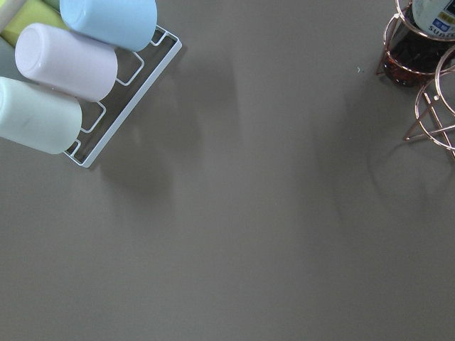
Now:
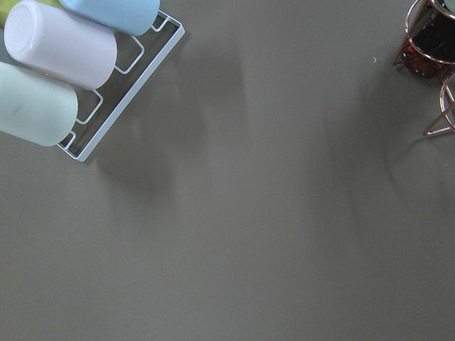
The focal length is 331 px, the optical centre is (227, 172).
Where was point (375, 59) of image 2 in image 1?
[359, 69]
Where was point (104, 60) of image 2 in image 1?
[106, 75]
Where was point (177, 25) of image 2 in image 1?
[174, 40]
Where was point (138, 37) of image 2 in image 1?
[138, 52]
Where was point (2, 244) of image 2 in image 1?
[13, 245]
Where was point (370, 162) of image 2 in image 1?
[353, 166]
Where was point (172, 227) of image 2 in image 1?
[170, 228]
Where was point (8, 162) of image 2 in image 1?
[18, 169]
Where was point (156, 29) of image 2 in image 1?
[155, 43]
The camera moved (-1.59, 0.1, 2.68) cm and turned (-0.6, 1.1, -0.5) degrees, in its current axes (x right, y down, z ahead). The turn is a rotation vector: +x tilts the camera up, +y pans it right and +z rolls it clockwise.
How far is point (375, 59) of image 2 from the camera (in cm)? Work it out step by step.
Same point in image 1: (359, 69)
Lens distortion: small
Corrected for the turn = (359, 69) rotated by (0.6, -1.1, 0.5) degrees = (353, 67)
Disparity in x = 353 - 375 = -22 px
Pixels from centre = 353 - 227 = 126 px
Depth = (focal length * move right - pixels from centre * move ahead) / disparity = (331 * (-1.59) - 126 * 2.68) / (-22) = (-526.29 - 337.68) / (-22) = -863.97 / (-22) = 39.3 cm
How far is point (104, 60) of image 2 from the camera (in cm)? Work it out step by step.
Same point in image 1: (106, 75)
Lens distortion: small
Corrected for the turn = (106, 75) rotated by (0.6, -1.1, 0.5) degrees = (99, 69)
Disparity in y = 69 - 60 = 9 px, too small to triangulate
Depth: about 34.7 cm
